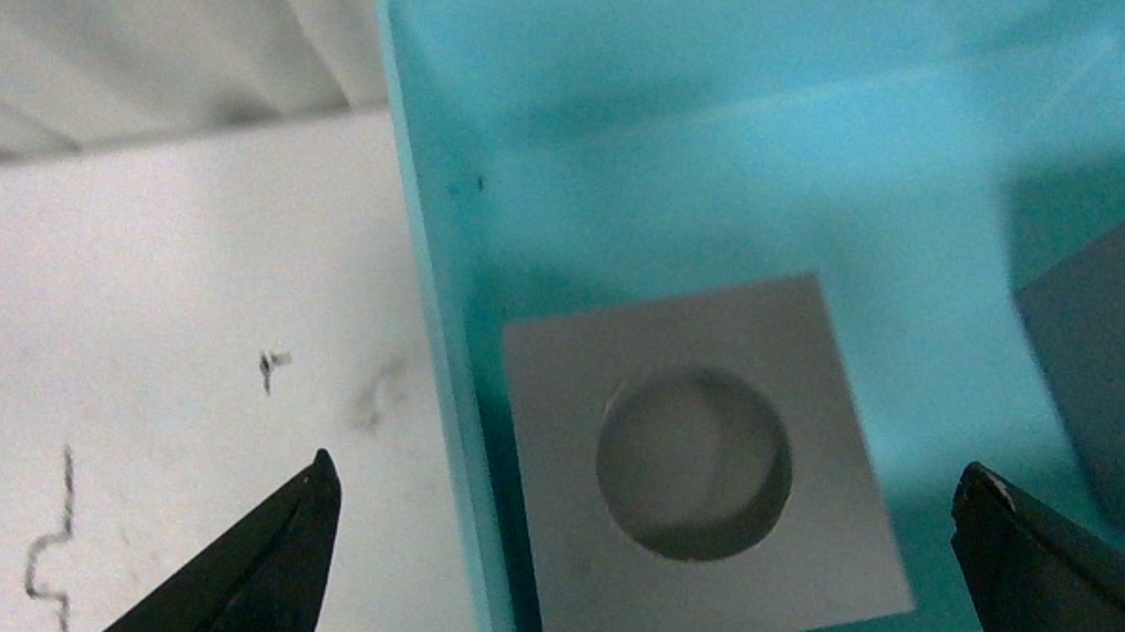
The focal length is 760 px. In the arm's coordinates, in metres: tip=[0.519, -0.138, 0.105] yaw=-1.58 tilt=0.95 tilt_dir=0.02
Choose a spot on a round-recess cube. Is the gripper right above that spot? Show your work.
Round-recess cube: at (705, 474)
Where the gripper would land: (601, 554)
Gap right in the picture ~ 0.029 m
Gap up in the picture ~ 0.022 m
Picture right, in the arm's axes = (cos(yaw), sin(yaw)) = (cos(-1.58), sin(-1.58)) = (-0.009, -1.000)
Picture up, in the arm's axes = (-sin(yaw), cos(yaw)) = (1.000, -0.009)
Move = gap right * picture right + gap up * picture up = 0.029 * (-0.009, -1.000) + 0.022 * (1.000, -0.009) = (0.022, -0.029) m
Target = tip + move = (0.519, -0.138) + (0.022, -0.029) = (0.541, -0.167) m
Distance to move = sqrt(0.022**2 + (-0.029)**2) = 0.036 m
Lined up (within 0.02 m)? 0.036 >= 0.02, so no
